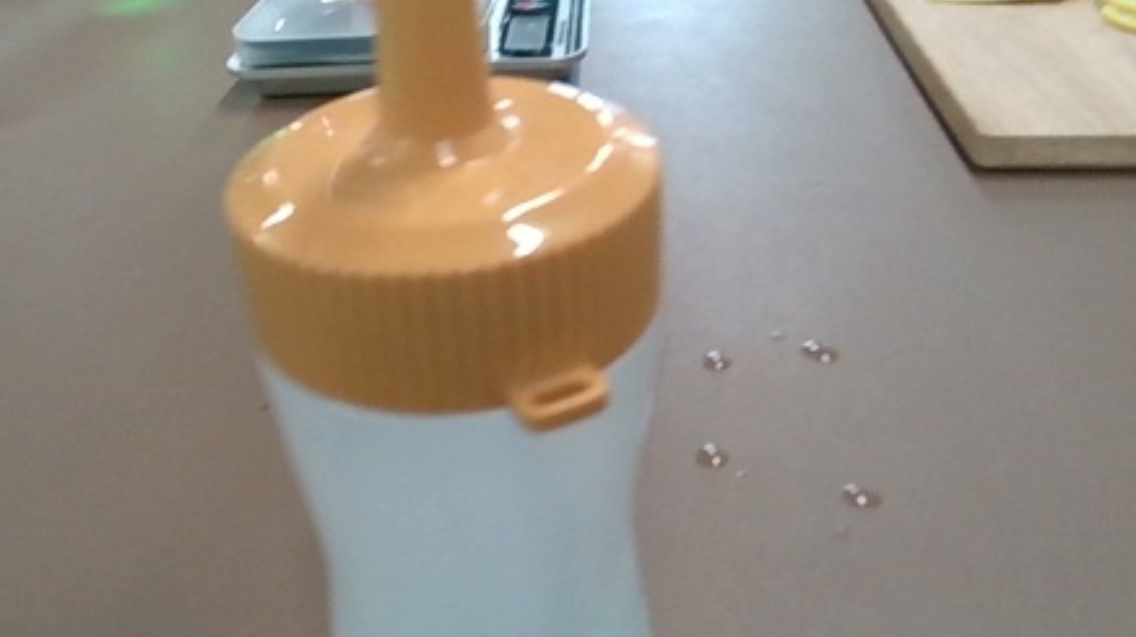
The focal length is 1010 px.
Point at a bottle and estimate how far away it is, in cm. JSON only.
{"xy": [448, 232], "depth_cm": 10.4}
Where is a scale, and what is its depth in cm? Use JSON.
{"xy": [302, 37], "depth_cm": 55.4}
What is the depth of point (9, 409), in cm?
34.9
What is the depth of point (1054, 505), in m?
0.278
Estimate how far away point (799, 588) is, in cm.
26.1
